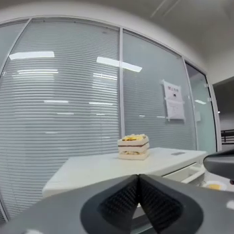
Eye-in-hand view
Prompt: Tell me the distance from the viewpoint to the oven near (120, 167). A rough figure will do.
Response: Close to 21 cm.

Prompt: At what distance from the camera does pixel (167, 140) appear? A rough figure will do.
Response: About 94 cm from the camera.

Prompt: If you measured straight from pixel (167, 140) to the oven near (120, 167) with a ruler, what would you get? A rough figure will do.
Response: Just about 90 cm.

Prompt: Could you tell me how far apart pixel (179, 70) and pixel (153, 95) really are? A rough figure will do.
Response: approx 73 cm

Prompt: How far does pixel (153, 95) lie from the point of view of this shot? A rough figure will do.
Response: 99 cm from the camera.

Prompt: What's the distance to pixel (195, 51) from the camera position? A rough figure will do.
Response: Close to 160 cm.

